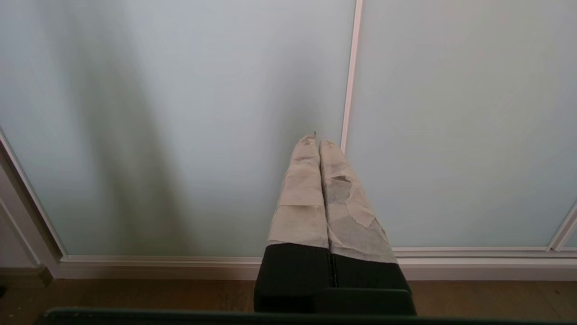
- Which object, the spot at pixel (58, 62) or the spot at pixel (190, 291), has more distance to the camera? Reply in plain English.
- The spot at pixel (190, 291) is farther.
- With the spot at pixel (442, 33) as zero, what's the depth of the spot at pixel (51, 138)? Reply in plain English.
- The spot at pixel (51, 138) is farther by 12.0 cm.
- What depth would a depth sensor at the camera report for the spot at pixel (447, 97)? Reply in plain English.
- Maybe 61.5 cm.
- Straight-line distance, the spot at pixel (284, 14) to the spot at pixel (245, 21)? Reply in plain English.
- About 7.5 cm, straight-line.
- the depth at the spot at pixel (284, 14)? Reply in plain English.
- Looks like 54.3 cm.
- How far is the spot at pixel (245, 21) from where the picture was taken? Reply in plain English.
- It's roughly 54.9 cm from the lens.
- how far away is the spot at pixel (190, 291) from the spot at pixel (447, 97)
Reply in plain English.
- Estimated: 86.3 cm.
